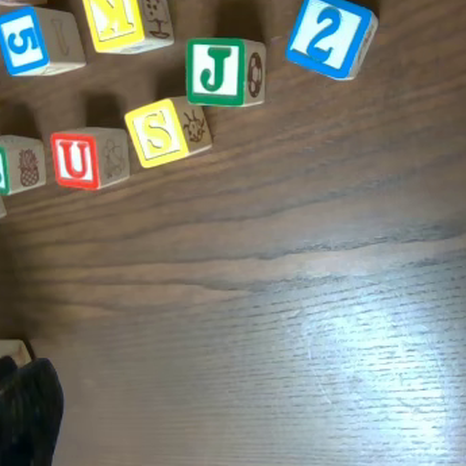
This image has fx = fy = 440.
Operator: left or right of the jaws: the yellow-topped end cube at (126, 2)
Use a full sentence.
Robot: From the hand's current position, the yellow-topped end cube at (126, 2) is to the left.
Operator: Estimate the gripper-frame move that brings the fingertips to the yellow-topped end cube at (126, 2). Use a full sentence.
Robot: Shift 6.8 centimeters to the left, 8.0 centimeters up and 15.9 centimeters forward.
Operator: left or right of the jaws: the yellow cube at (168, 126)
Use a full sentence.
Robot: From the hand's current position, the yellow cube at (168, 126) is to the left.
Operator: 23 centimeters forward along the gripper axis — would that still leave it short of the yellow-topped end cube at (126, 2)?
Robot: No
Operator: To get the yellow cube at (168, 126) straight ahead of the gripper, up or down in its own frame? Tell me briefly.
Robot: It's up.
